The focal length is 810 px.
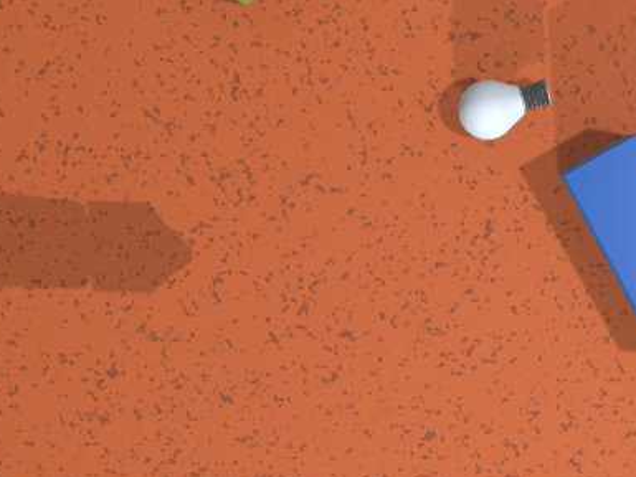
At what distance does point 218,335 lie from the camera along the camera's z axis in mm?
461

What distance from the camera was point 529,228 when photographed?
16.46 inches

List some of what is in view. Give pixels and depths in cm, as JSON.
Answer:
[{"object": "bulb", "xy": [498, 106], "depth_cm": 38.8}]

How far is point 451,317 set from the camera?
0.432 m

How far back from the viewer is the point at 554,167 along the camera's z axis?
0.412m

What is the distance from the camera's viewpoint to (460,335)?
0.432 meters

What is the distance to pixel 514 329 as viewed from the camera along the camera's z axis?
425 mm

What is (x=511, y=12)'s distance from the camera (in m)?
0.409

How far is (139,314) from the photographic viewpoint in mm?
469
